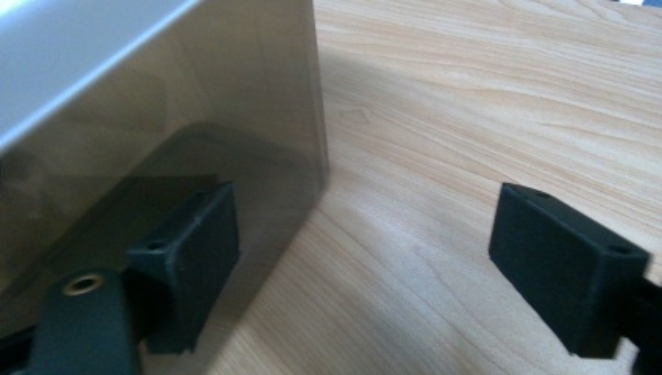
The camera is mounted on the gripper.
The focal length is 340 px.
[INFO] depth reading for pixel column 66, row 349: 5 centimeters
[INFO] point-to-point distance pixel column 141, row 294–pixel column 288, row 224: 11 centimeters
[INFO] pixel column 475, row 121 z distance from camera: 20 centimeters
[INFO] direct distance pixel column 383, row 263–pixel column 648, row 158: 14 centimeters
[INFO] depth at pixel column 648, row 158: 16 centimeters
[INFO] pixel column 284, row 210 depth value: 18 centimeters
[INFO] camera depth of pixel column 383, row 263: 15 centimeters
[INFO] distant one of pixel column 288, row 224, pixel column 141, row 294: pixel column 288, row 224
